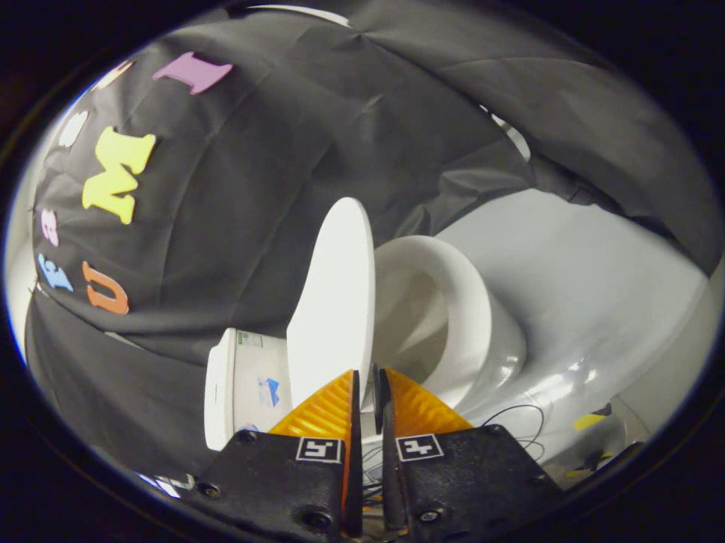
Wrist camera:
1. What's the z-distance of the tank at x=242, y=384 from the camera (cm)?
It's about 41.0 centimeters away.
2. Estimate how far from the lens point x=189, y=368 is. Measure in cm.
About 103.4 centimeters from the camera.
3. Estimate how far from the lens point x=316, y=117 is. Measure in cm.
Somewhere near 62.5 centimeters.
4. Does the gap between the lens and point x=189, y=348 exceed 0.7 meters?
yes
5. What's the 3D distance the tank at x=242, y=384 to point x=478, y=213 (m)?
Straight line: 0.967 meters.
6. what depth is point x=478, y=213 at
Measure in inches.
Maybe 32.6 inches.
